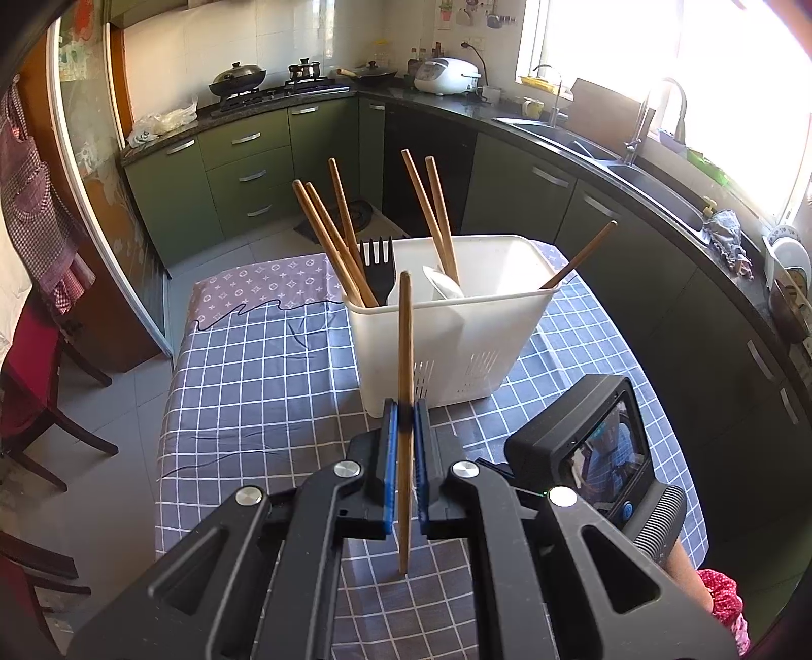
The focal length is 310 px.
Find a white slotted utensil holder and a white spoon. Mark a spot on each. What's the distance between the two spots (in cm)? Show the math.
White slotted utensil holder: pixel (447, 325), depth ≈ 19.2 cm
White spoon: pixel (444, 290), depth ≈ 18.5 cm
Offset across the image ≈ 2.1 cm
Depth offset = 19.2 − 18.5 = 0.7 cm
Total distance = √(offset across the image² + depth offset²) = √(2.1² + 0.7²) = 2.2 cm
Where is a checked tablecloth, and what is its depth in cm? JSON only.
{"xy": [254, 386], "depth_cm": 30.6}
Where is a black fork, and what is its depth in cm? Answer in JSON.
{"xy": [378, 264], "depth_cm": 21.7}
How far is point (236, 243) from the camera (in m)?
1.597
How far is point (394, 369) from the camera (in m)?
0.221
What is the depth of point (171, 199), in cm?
114.2
